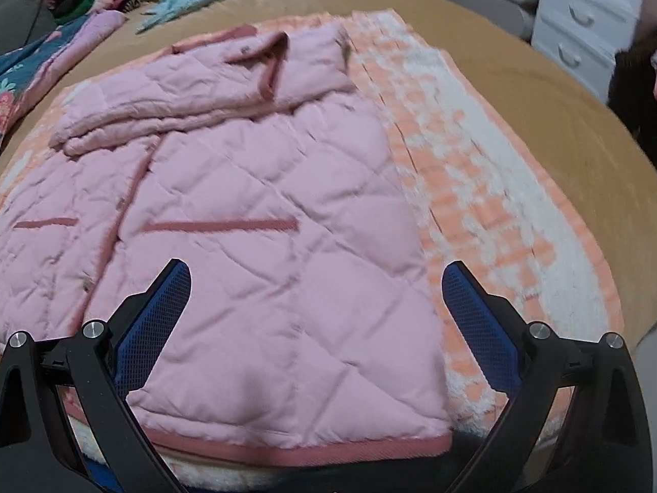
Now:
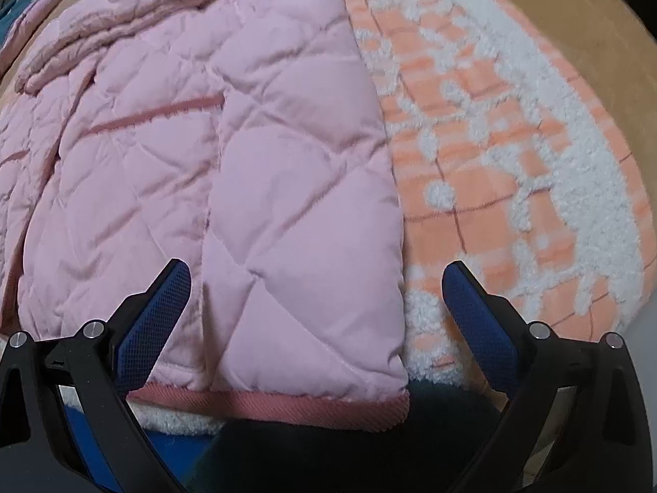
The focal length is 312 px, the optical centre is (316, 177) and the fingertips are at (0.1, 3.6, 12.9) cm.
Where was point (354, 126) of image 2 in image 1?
[406, 258]
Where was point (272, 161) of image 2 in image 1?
[349, 282]
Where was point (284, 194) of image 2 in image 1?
[365, 309]
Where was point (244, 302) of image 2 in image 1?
[340, 382]
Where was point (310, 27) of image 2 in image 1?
[367, 169]
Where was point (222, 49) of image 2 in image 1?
[290, 176]
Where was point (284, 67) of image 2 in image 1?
[349, 204]
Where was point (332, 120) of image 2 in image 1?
[391, 253]
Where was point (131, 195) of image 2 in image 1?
[223, 297]
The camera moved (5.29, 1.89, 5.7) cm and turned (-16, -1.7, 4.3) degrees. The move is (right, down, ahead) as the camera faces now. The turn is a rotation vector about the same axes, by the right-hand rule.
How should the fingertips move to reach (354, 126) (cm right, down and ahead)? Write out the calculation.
Match in image 1: (406, 258)
Lens distortion: too large to triangulate
Depth by eye: about 16.1 cm
Right of the camera = (x - centre x) * depth / focal length = (354 - 316) * 16.1 / 312 = 2.0 cm
Down from the camera = (y - centre y) * depth / focal length = (126 - 177) * 16.1 / 312 = -2.6 cm
From the fingertips = (right, down, depth) - fingertips = (2.0, -2.6, 16.1) - (0.1, 3.6, 12.9) = (1.9, -6.2, 3.2) cm
Between the fingers? no
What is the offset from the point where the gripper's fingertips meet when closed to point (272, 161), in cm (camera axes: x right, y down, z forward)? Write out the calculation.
Match in image 1: (349, 282)
Lens distortion: small
Corrected for the turn = (349, 282) rotated by (16, 1.7, -4.3) degrees = (361, 189)
Shift in x = 361 - 272 = 89 px
Pixels from centre = 361 - 316 = 45 px
Depth = (focal length * move right - pixels from centre * move ahead) / shift = (312 * 5.29 - 45 * 5.7) / 89 = (1650.48 - 256.5) / 89 = 1393.98 / 89 = 15.7 cm
Right of the camera = (x - centre x) * depth / focal length = (272 - 316) * 15.7 / 312 = -2.2 cm
Down from the camera = (y - centre y) * depth / focal length = (161 - 177) * 15.7 / 312 = -0.8 cm
From the fingertips = (right, down, depth) - fingertips = (-2.2, -0.8, 15.7) - (0.1, 3.6, 12.9) = (-2.3, -4.4, 2.8) cm
Between the fingers? no
